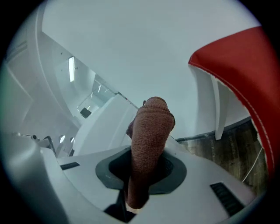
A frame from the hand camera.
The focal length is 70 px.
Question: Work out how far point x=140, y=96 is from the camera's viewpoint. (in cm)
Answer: Approximately 37.3 cm

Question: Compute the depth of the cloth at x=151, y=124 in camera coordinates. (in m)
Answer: Approximately 0.077 m

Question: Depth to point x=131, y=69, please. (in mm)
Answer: Approximately 269 mm

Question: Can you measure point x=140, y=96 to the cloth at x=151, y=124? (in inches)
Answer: Approximately 12.5 in

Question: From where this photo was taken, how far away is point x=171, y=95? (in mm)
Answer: Approximately 314 mm

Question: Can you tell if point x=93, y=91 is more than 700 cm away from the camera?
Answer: Nope

